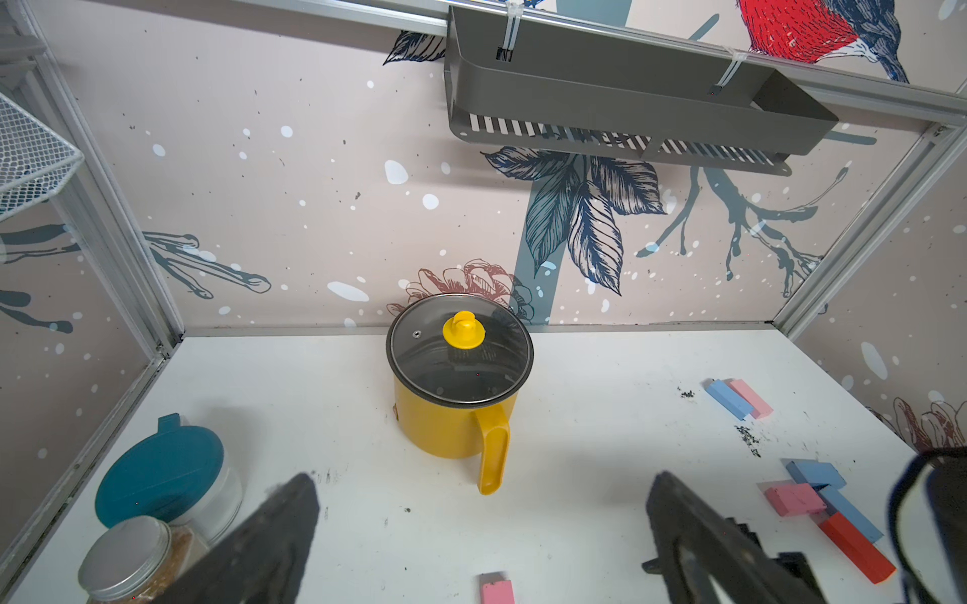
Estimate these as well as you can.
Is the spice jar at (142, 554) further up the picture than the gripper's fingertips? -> No
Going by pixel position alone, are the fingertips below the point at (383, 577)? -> No
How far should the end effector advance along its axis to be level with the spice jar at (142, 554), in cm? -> Roughly 7 cm
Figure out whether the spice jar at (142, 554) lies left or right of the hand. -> Left
